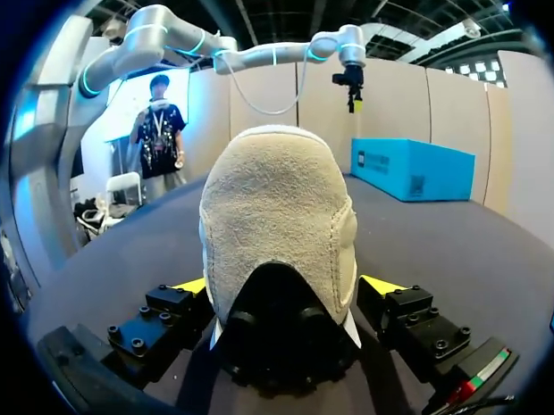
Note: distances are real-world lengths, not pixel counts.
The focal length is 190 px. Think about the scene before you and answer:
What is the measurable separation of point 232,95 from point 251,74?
0.311 m

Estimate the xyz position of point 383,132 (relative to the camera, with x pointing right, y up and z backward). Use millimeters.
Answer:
(1054, 763, -1556)

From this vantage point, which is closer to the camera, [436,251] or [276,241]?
[276,241]

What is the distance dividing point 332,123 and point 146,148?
168.7cm

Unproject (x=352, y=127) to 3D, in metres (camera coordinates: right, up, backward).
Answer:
(0.725, 0.793, -1.613)

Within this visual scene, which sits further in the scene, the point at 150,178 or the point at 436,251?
the point at 150,178

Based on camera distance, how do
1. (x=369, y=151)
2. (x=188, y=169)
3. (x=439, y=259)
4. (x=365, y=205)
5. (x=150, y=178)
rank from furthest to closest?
(x=188, y=169) > (x=150, y=178) > (x=369, y=151) > (x=365, y=205) > (x=439, y=259)

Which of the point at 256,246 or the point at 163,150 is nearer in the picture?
the point at 256,246

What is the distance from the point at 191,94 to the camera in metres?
1.667

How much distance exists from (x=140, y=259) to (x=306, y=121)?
64.46 inches

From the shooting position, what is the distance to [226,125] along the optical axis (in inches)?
73.37

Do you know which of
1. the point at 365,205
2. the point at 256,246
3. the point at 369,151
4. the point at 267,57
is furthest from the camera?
the point at 267,57

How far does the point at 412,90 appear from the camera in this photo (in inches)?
50.05

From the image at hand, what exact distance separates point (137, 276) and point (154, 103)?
1714mm

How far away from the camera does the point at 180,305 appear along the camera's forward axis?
0.066 metres

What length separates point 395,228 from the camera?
0.240 meters

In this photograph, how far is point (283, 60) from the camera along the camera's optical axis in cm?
58.7

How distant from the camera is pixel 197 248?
0.723 feet

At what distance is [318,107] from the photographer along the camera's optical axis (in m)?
1.497

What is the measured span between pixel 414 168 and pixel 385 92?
171.6 cm

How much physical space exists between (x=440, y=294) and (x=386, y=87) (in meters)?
2.050

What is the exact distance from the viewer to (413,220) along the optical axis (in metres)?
0.258

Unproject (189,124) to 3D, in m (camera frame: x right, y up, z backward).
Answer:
(-0.978, 0.917, -1.784)
